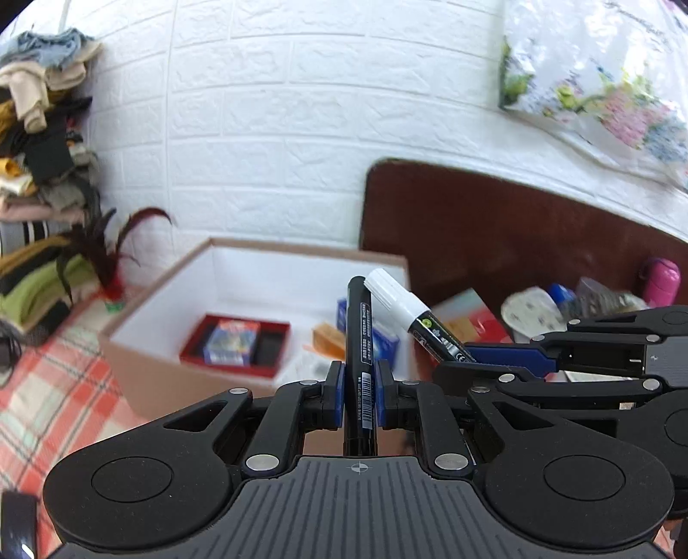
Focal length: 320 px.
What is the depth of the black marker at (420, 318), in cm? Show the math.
True size ≈ 1.5 cm
Endpoints: (408, 331), (429, 310)
Size in the image = √((429 − 408)² + (331 − 310)²) = 30 px
Distance = focal length × true size / size in the image = 320 × 1.5 / 30 = 16.0 cm
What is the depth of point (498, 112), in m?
0.362
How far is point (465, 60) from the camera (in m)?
0.329
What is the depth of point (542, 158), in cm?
38.7
